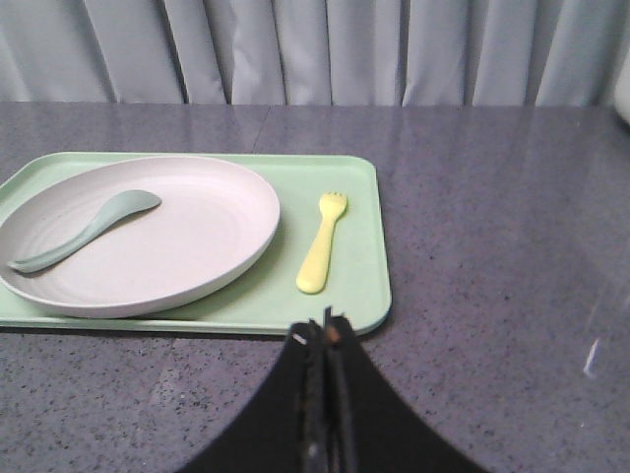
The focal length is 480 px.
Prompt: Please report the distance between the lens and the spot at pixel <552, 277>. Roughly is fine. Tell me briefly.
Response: Looks like 383 mm.

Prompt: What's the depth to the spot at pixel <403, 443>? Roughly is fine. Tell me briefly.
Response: 66 mm from the camera.

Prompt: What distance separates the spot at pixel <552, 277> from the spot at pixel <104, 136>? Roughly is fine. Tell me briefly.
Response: Straight line: 550 mm.

